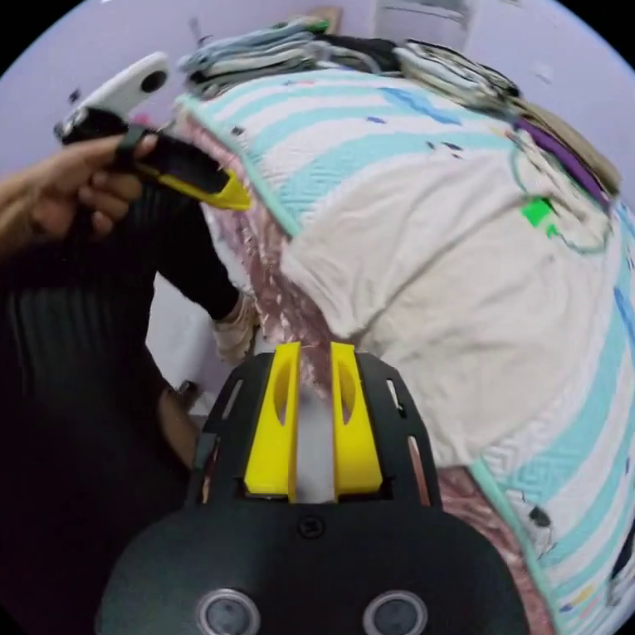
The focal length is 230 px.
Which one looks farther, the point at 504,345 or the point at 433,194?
the point at 433,194

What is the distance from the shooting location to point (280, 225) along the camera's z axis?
11.31 inches

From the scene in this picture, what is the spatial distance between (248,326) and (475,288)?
22.72 inches

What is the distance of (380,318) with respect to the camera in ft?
0.657

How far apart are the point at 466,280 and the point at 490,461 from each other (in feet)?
0.530

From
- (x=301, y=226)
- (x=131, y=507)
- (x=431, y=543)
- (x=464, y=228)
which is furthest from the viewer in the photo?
(x=301, y=226)

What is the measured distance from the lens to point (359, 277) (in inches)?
8.22

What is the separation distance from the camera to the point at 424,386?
178 mm

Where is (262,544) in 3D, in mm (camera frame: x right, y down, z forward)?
(-12, 49, 35)

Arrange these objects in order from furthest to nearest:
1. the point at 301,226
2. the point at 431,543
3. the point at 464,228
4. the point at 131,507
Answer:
1. the point at 301,226
2. the point at 464,228
3. the point at 131,507
4. the point at 431,543

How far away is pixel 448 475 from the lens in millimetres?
173

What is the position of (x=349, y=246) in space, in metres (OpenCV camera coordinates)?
(0.030, -0.067, 0.218)

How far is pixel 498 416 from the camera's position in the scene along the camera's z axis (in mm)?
149

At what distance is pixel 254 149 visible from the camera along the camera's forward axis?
0.305m

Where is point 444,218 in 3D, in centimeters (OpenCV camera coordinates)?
(11.9, -9.6, 19.5)

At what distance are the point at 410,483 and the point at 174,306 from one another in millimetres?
902

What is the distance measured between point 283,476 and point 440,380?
0.162 meters

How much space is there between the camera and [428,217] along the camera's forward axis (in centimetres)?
19.8

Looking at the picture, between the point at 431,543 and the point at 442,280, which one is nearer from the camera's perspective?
the point at 431,543

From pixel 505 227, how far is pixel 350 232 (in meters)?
0.170

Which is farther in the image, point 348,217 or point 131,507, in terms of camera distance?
point 348,217

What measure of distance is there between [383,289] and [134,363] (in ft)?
0.851

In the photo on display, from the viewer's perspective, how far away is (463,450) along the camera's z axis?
15.4 centimetres
